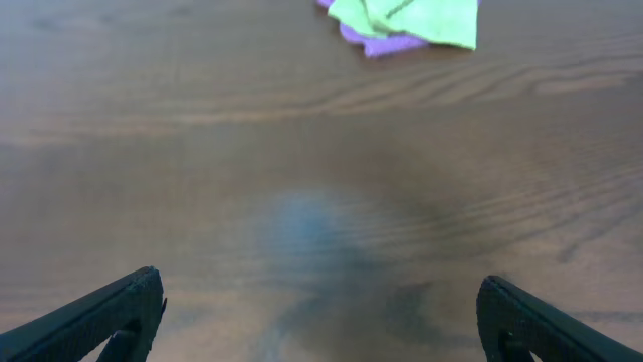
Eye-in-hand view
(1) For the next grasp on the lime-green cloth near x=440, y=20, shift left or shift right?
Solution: right
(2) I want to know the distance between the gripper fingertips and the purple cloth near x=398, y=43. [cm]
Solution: 35.8
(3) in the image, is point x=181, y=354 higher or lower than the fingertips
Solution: lower
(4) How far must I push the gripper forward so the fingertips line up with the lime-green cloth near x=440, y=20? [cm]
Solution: 35.8
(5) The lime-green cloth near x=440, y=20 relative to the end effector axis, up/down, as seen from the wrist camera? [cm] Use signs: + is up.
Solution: 8.3
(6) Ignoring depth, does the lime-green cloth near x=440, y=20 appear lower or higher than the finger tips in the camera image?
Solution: higher
